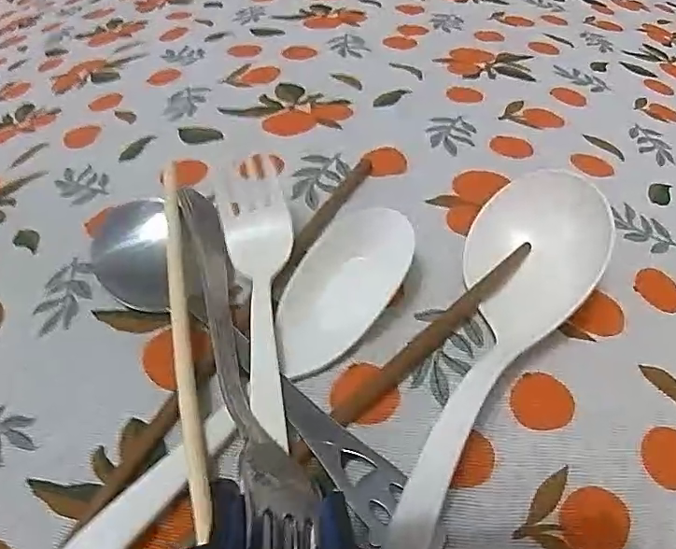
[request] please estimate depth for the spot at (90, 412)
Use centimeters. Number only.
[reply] 16.4
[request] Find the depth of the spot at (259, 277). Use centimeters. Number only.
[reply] 18.8
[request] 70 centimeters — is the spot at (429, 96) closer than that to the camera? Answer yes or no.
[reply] yes
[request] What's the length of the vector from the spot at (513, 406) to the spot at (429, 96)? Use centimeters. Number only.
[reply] 18.4
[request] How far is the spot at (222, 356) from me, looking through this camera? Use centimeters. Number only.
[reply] 16.8
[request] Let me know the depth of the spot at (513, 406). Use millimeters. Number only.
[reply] 162
